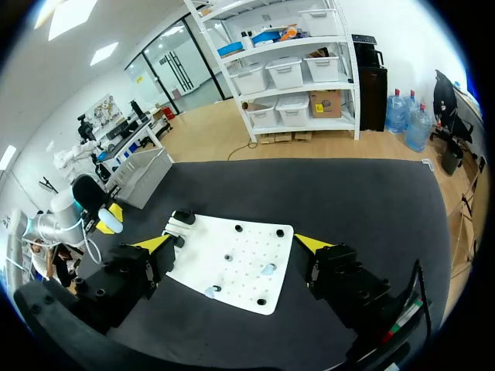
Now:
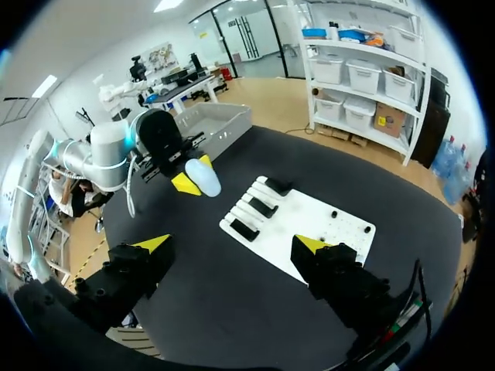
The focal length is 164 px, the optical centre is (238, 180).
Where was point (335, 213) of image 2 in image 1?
[239, 227]
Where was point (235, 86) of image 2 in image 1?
[178, 122]
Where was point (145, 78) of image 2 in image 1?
[92, 137]
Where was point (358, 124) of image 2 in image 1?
[296, 120]
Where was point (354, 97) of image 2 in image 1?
[285, 96]
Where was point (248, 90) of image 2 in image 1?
[191, 124]
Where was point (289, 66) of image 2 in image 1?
[223, 88]
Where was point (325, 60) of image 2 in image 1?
[245, 72]
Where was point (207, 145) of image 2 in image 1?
[133, 193]
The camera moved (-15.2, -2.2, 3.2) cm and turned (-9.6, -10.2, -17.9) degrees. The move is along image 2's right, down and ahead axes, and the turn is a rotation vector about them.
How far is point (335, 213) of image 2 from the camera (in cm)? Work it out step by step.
In image 1: (239, 227)
Lens distortion: too large to triangulate
Depth by eye ≈ 27.1 cm
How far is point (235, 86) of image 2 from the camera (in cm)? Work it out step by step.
In image 1: (178, 122)
Lens distortion: too large to triangulate
Depth by eye ≈ 333.0 cm
